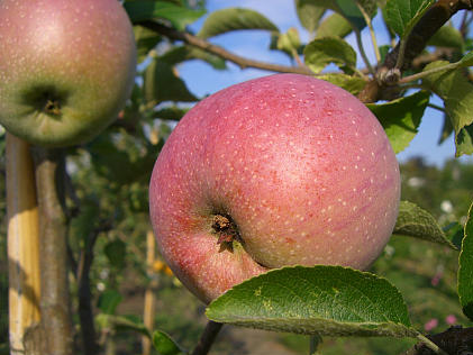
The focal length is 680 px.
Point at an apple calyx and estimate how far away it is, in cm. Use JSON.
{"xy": [225, 231], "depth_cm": 22.8}
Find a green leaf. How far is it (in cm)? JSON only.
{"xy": [316, 303], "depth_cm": 19.8}
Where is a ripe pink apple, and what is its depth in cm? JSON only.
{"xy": [273, 184], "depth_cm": 20.7}
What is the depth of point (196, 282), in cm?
23.0
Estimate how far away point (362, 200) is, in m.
0.215
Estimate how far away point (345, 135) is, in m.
0.217
